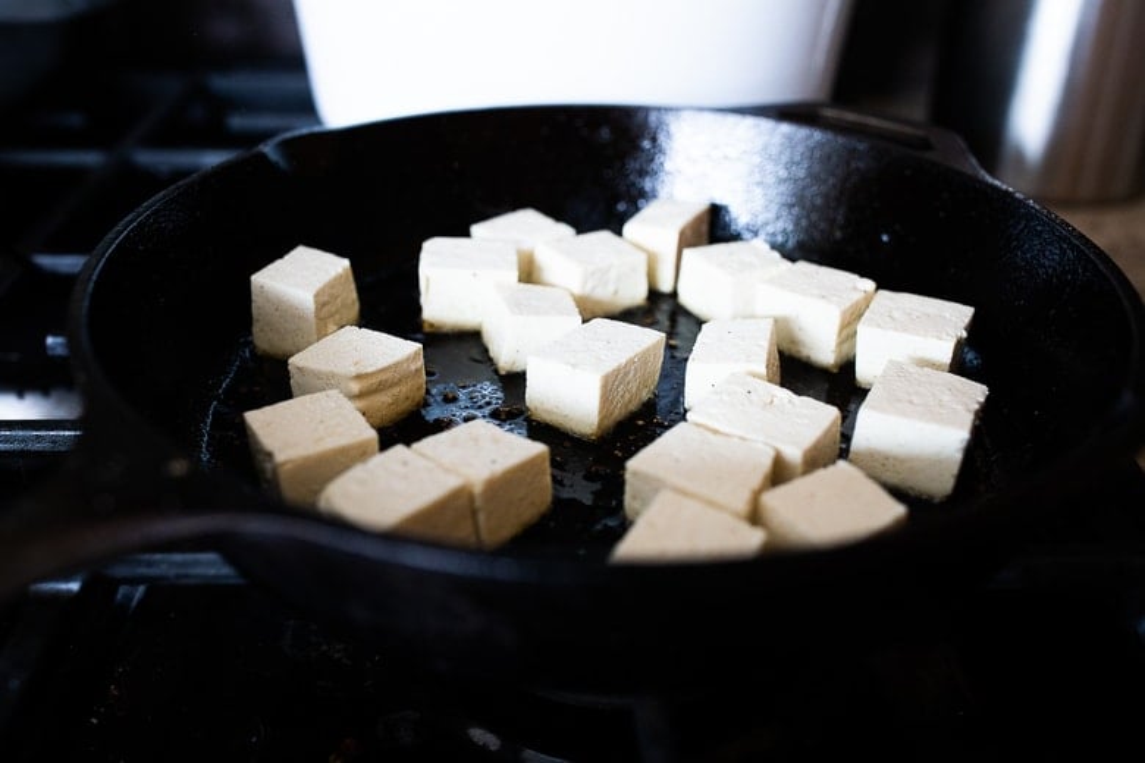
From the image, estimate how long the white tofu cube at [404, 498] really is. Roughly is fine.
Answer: 35 mm
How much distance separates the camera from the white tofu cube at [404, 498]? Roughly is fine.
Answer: 344 mm
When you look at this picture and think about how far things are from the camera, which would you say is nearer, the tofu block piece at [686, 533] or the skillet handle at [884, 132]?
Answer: the tofu block piece
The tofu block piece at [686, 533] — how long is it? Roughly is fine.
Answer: 32 mm
